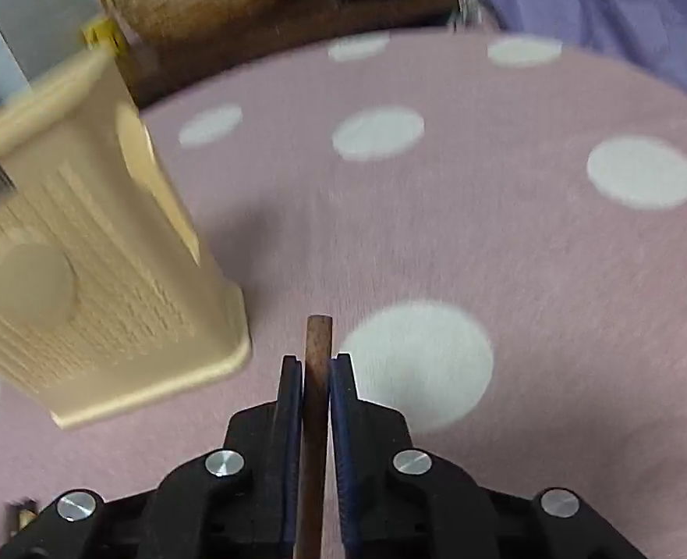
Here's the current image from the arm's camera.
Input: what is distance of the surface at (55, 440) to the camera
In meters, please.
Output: 0.229
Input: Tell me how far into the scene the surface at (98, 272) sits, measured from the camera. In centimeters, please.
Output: 17.1
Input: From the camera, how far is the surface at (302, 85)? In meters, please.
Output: 0.448
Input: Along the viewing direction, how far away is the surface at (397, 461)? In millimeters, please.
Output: 82
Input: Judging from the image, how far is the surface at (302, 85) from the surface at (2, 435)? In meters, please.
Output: 0.404
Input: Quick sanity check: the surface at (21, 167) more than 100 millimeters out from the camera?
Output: Yes.
